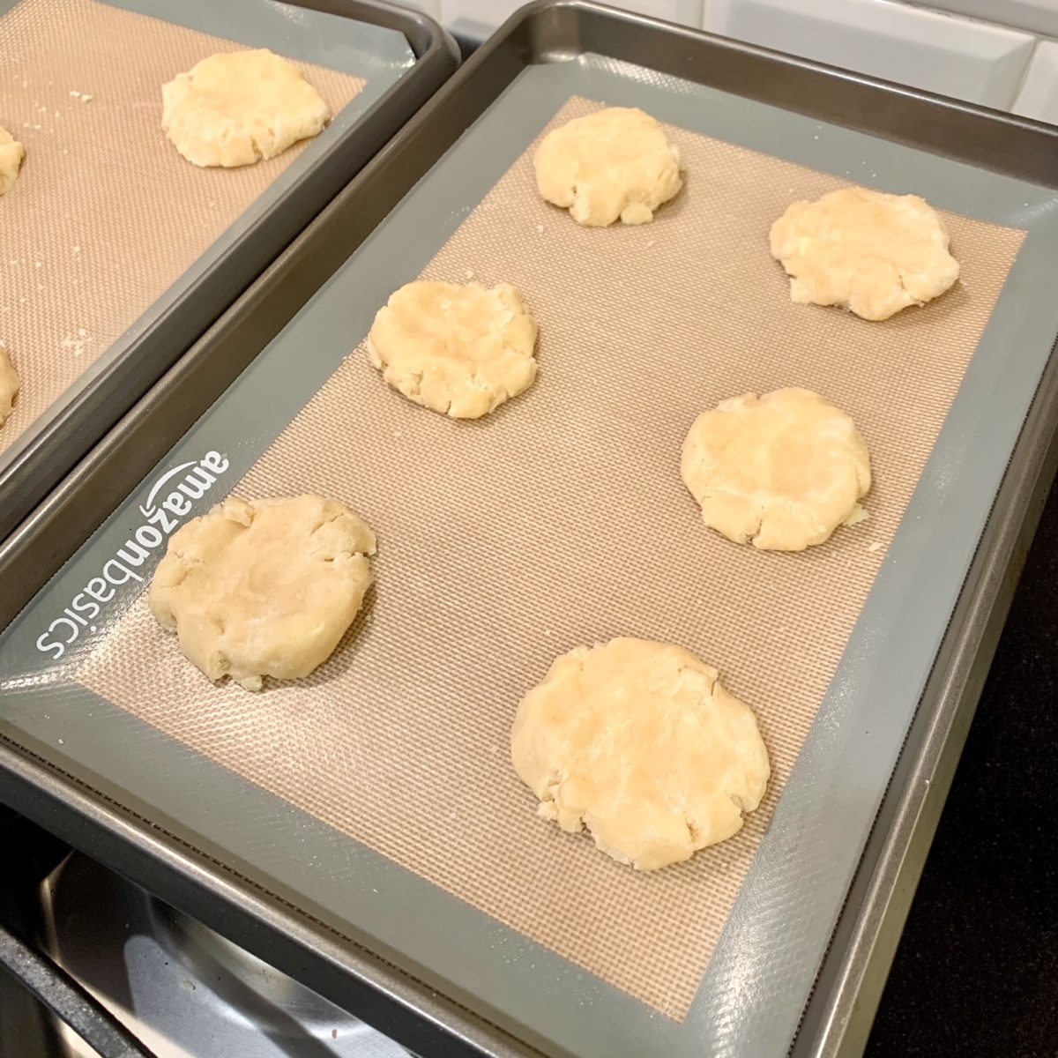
Do you know how wide the raw cookie dough seen at (640, 751) is? Round it.

0.09 m

Not the pixel distance, the real one: how far is the silicone baking mat seen at (573, 550) from the raw cookie dough seen at (640, 751)? Round it.

0.10 m

i need the depth for the raw cookie dough seen at (640, 751)
Round it.

0.55 m

Where along the depth axis is the silicone baking mat seen at (573, 550), counting from the camera? Round it.

0.61 m

